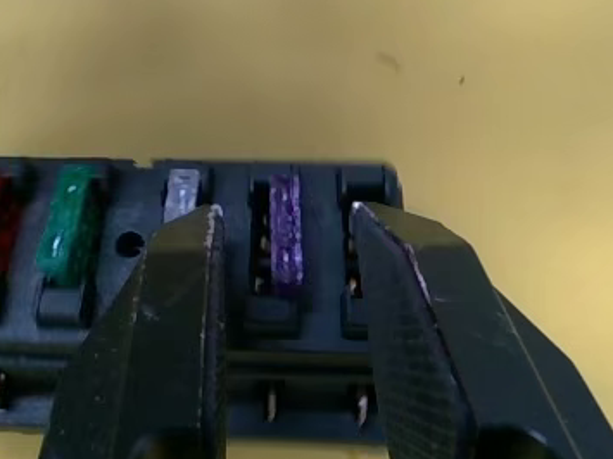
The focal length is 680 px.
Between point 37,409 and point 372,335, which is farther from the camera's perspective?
point 37,409

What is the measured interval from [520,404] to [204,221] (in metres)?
0.046

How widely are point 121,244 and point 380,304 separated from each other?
2.00 inches

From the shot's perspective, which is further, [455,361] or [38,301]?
[38,301]

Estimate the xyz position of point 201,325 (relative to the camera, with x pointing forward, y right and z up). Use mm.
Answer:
(68, -11, -10)

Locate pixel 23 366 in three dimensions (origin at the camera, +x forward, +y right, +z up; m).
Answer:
(0.114, -0.048, -0.024)

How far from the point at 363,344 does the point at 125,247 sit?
0.146 ft

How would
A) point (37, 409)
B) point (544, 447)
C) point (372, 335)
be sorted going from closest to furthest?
1. point (544, 447)
2. point (372, 335)
3. point (37, 409)

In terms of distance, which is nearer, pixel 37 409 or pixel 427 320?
pixel 427 320

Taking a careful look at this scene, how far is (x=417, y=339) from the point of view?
0.239 ft

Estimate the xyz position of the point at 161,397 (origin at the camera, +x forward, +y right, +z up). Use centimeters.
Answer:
(6.1, -1.3, -1.5)

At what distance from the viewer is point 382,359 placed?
0.090 metres

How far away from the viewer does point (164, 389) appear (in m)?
0.062

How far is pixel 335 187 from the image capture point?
4.72 inches

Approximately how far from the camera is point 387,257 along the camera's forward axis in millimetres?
84

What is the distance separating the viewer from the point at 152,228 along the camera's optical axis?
0.118 meters

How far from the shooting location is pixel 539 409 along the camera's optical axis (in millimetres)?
64

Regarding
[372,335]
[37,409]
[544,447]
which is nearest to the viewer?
[544,447]

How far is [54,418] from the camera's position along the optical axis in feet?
0.200

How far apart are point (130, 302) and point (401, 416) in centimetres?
3.3

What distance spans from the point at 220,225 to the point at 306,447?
56 mm

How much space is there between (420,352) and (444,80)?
9.5cm

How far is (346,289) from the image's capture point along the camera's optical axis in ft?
0.365
